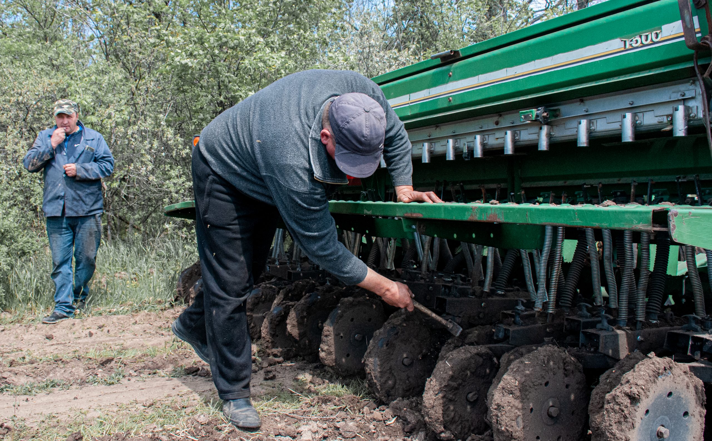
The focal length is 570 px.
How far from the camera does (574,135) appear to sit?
2969mm

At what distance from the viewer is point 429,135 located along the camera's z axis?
159 inches

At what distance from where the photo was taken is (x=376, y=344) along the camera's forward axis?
294 cm

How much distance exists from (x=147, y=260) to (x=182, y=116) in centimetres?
247

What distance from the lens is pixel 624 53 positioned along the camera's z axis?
8.79 ft

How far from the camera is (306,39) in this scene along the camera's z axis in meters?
8.62

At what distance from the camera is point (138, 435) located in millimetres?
2686

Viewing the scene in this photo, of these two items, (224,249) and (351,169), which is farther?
(224,249)

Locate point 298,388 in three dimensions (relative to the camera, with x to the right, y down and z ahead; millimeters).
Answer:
(-332, 973, 3309)

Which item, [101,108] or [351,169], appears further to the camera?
[101,108]

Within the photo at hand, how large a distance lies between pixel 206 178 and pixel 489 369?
159 centimetres

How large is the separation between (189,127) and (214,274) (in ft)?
19.7

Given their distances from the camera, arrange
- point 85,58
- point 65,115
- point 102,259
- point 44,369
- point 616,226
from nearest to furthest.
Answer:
1. point 616,226
2. point 44,369
3. point 65,115
4. point 102,259
5. point 85,58

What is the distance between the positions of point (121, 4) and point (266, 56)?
244 cm

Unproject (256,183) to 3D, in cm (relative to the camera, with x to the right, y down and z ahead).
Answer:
(-46, -17, 265)

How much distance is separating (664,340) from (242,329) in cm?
191

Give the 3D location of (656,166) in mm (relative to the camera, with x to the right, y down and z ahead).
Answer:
(1506, -269, 2861)

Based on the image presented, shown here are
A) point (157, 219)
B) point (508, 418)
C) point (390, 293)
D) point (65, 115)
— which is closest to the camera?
point (508, 418)

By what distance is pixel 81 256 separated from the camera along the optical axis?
517 centimetres

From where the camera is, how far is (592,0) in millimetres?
13430

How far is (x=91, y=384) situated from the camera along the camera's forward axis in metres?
3.48

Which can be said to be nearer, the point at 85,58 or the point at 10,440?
the point at 10,440

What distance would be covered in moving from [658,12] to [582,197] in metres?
1.01
